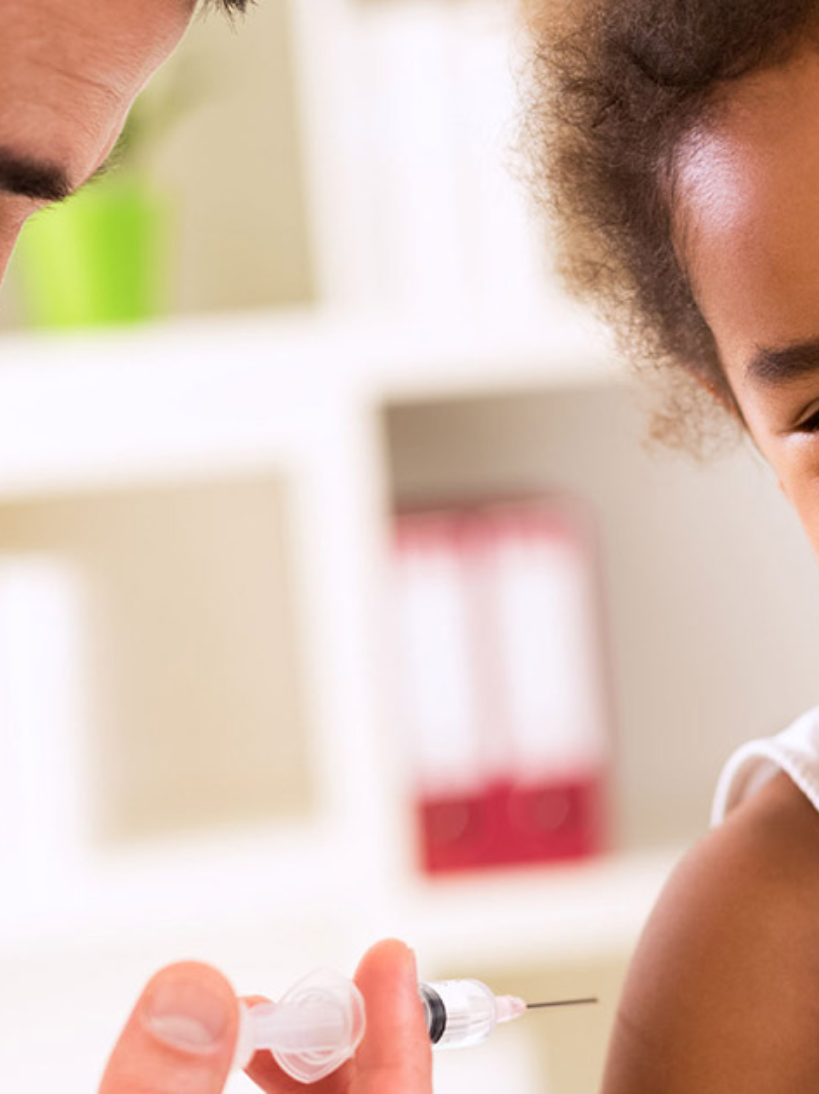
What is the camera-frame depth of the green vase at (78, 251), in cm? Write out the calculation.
Opposite edges: (106, 175), (105, 327)
Actual size parallel to the image plane ≈ 19.4 cm
Size in the image = √((106 − 105)² + (327 − 175)²) = 152 px
Focal length ≈ 2080 px
Depth = focal length × actual size / size in the image = 2080 × 19.4 / 152 = 265.5 cm
